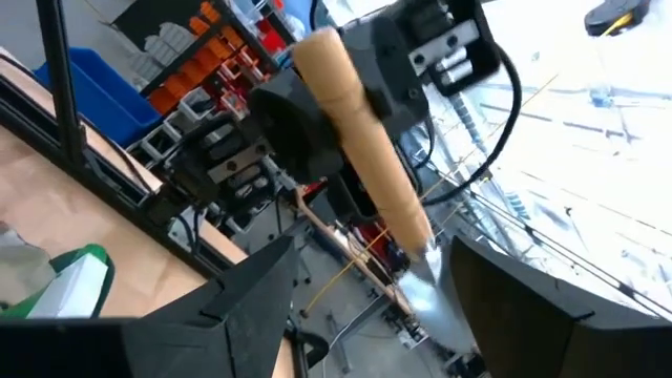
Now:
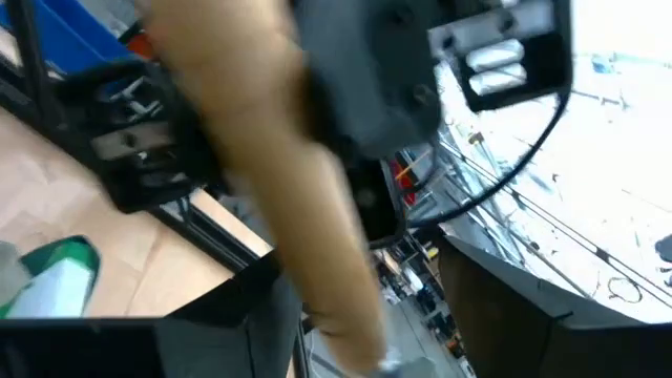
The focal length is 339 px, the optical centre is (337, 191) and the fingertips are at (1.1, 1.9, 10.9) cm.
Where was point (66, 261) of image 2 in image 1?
[87, 256]
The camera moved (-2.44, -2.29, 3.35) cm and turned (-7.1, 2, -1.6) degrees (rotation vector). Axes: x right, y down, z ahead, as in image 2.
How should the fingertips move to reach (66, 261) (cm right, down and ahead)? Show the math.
Match in image 1: (87, 256)
Lens distortion: small
With the camera's turn undone = (87, 256) rotated by (7.1, -2, 1.6) degrees = (71, 207)
Disparity in y = 207 - 261 = -54 px
Pixels from centre = 207 - 191 = 16 px
Depth = (focal length × move down - pixels from centre × move ahead) / disparity = (339 × (-2.29) - 16 × 3.35) / (-54) = (-776.31 - 53.6) / (-54) = -829.91 / (-54) = 15.4 cm
Right of the camera ≈ -12.5 cm
Down from the camera ≈ 3.3 cm
From the fingertips = (right, down, depth) - fingertips = (-12.5, 3.3, 15.4) - (1.1, 1.9, 10.9) = (-13.6, 1.4, 4.5) cm
Would the fingertips close on that exact spot? no
